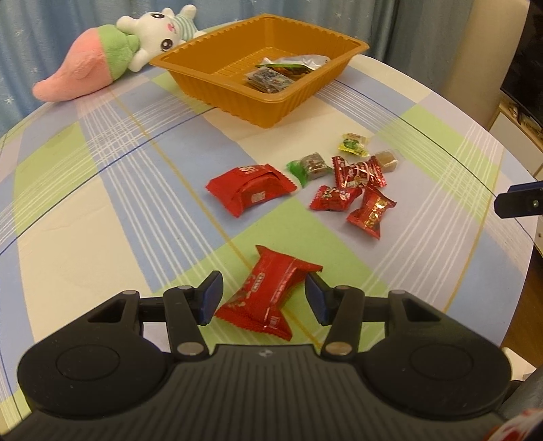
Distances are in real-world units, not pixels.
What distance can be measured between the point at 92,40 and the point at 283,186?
0.440m

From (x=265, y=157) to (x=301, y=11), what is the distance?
86.4cm

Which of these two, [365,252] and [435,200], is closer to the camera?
[365,252]

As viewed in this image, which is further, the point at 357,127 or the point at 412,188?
the point at 357,127

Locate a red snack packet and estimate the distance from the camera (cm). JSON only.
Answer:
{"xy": [272, 288], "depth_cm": 15.3}

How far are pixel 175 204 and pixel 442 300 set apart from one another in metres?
0.257

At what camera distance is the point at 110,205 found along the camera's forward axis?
0.228m

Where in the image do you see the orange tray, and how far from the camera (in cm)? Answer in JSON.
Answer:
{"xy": [221, 98], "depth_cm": 27.5}

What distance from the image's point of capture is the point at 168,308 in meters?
0.081

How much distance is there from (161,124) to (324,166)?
215 mm

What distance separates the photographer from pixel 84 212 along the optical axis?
223 millimetres

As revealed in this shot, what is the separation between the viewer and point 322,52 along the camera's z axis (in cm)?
37.2

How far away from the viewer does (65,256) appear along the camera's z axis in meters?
0.194

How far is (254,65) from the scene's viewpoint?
373 mm

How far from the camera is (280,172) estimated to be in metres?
0.249

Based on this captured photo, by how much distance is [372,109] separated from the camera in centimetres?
31.5

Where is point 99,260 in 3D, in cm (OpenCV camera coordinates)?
(-15.2, 4.1, 19.5)

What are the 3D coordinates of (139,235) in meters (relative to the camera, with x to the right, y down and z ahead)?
(-0.113, 0.018, 0.210)

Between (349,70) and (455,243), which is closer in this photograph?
(455,243)
